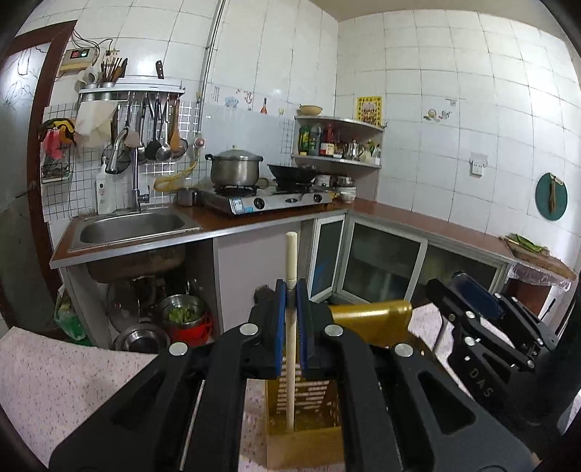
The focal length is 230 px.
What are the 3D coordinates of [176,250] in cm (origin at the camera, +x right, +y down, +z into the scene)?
(-43.5, 5.7, 78.7)

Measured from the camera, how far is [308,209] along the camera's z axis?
1.230m

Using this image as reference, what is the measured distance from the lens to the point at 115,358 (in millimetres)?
224

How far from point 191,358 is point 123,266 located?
0.800 metres

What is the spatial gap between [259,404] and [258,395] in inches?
0.58

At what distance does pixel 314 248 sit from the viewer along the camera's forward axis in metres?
1.279

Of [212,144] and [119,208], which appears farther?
[212,144]

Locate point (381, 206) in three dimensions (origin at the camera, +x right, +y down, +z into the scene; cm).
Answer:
(71.9, -23.3, 167.2)

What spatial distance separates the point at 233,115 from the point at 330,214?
88.1 cm

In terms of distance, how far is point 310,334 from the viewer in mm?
76

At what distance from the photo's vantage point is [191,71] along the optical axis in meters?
0.960

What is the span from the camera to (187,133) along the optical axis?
3.605ft

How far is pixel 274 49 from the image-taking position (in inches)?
49.90

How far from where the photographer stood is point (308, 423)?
0.642ft

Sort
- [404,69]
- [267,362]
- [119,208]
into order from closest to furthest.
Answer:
[267,362]
[119,208]
[404,69]

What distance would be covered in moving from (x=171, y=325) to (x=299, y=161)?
150.5cm

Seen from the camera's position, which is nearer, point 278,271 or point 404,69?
point 278,271

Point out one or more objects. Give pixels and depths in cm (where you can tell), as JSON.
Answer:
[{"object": "yellow slotted utensil holder", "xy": [303, 397], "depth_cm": 19.5}, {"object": "brown L-shaped counter", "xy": [419, 217]}, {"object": "two-burner gas stove", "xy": [269, 199], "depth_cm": 102.6}, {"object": "steel sink", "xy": [133, 227], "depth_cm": 81.4}, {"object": "black wok", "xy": [294, 173], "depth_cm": 128.2}, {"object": "lidded pot", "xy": [234, 168], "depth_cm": 99.0}]
